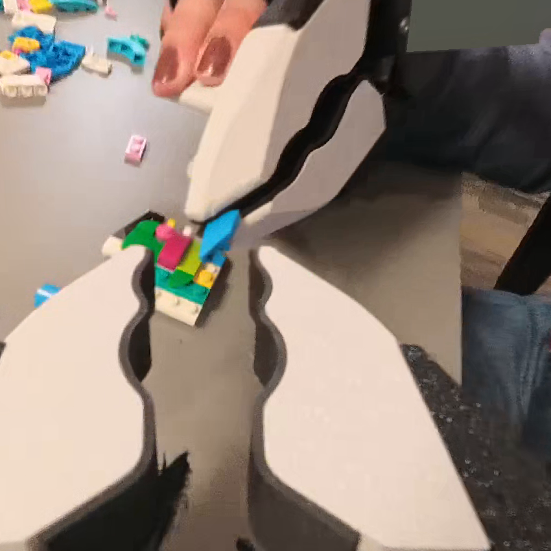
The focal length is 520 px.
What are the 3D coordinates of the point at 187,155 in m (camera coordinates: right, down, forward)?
(-0.050, -0.064, 0.278)

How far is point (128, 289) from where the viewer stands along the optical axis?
4.12 inches

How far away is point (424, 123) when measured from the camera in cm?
31.3

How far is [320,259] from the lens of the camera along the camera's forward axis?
259mm

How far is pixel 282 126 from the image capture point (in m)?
0.147

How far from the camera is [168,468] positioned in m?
0.165

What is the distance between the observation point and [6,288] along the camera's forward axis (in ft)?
0.614

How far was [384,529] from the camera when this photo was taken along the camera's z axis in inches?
2.61

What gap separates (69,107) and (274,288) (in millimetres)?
217

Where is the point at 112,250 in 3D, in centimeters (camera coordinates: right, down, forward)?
(-7.0, -1.0, 20.9)

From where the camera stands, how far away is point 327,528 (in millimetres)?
67

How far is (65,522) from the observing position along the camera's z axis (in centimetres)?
6.1

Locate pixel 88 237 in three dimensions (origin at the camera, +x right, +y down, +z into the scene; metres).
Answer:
(-0.083, -0.016, 0.218)
